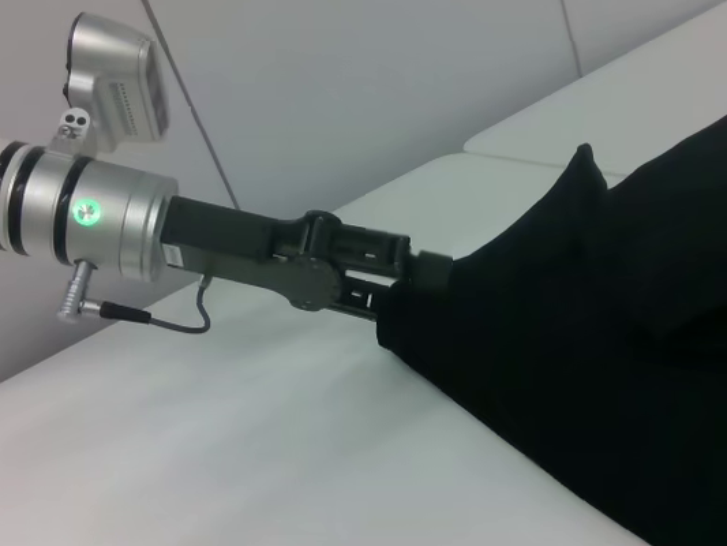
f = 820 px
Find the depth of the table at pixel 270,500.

Approximately 16.0 inches

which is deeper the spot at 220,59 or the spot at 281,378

The spot at 220,59

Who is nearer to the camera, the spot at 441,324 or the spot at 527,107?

The spot at 441,324

